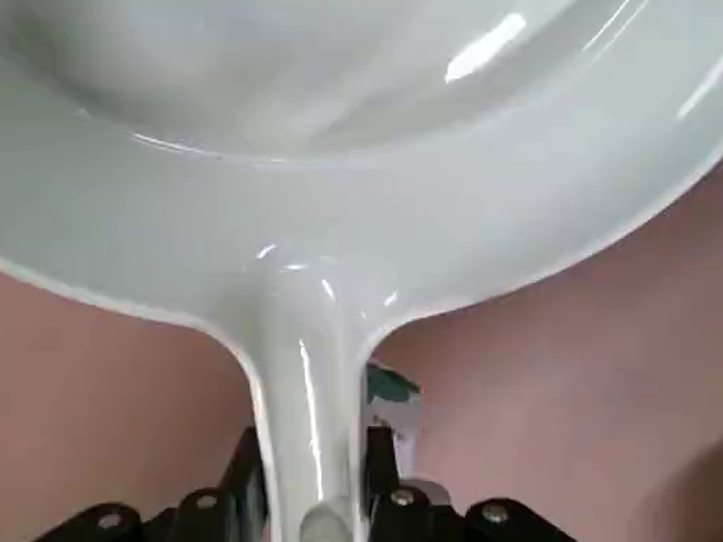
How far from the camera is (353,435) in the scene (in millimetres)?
136

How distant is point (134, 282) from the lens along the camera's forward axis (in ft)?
0.433

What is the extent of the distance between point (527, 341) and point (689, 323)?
0.103 m

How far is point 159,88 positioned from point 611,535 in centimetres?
43.6

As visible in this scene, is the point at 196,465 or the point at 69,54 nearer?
the point at 69,54

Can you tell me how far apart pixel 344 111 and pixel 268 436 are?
0.325ft

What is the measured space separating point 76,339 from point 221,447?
132mm

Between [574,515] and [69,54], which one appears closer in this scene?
[69,54]

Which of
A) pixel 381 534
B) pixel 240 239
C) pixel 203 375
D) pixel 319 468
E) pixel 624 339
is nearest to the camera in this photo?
pixel 381 534

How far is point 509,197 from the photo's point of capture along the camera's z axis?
146 mm

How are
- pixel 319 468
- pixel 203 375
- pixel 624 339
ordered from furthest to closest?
pixel 203 375, pixel 624 339, pixel 319 468

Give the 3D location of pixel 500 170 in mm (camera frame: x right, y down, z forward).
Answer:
(39, -29, 152)

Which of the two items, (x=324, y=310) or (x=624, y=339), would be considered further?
(x=624, y=339)

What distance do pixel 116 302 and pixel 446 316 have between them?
10.23 inches

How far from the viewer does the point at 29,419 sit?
1.329 ft

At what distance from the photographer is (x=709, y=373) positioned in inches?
14.17

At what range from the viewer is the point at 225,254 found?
0.151 metres

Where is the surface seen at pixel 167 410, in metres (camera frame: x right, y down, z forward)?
(-0.144, 0.104, 0.395)

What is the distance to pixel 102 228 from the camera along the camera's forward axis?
0.458 ft

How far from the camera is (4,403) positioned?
40.1 cm

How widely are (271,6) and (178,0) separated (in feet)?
0.089

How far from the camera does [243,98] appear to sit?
0.166 m

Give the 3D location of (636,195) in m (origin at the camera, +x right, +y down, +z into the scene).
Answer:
(0.064, -0.018, 0.125)
